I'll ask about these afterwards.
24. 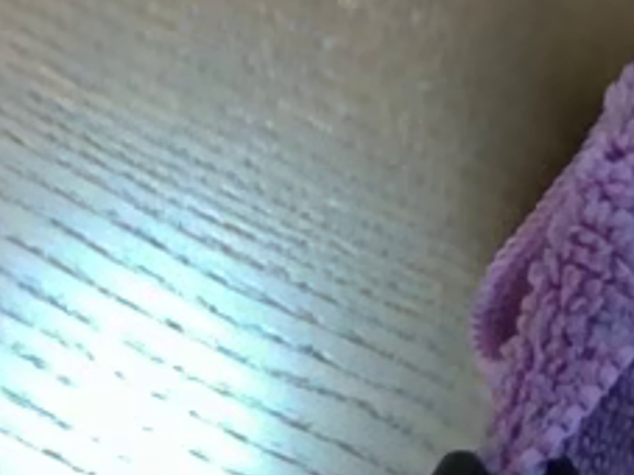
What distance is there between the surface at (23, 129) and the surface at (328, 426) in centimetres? ~8 centimetres
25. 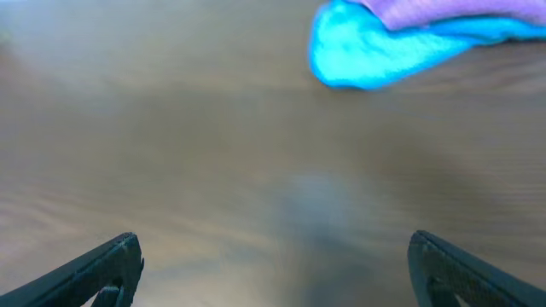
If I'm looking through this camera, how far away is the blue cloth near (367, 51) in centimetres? ~31 centimetres
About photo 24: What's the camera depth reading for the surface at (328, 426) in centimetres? ~18 centimetres
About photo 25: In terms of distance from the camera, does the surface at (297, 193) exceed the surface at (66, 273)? Yes
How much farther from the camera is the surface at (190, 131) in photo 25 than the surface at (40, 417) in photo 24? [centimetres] 11 centimetres
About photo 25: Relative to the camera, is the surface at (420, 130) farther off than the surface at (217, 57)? No
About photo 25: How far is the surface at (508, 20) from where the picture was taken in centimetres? ~28 centimetres
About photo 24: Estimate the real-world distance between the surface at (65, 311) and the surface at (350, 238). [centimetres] ~5 centimetres
